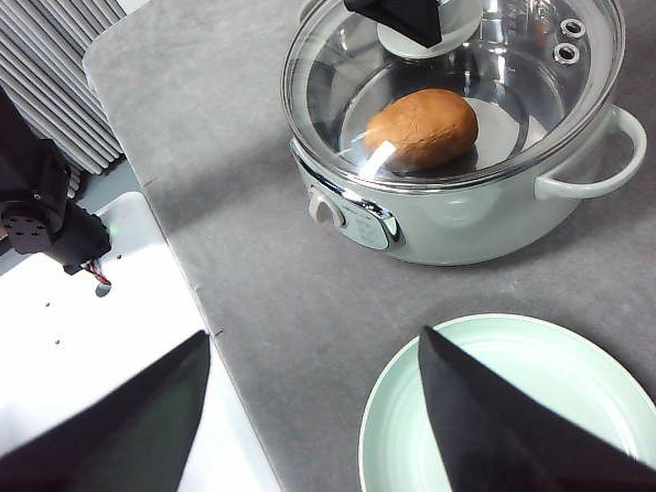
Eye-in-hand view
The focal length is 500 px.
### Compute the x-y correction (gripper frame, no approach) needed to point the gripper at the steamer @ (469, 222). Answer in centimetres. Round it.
Right 11 centimeters, then down 5 centimeters

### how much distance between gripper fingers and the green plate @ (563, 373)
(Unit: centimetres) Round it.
31 centimeters

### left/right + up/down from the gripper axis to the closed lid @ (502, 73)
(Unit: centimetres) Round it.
Right 17 centimeters, then up 4 centimeters

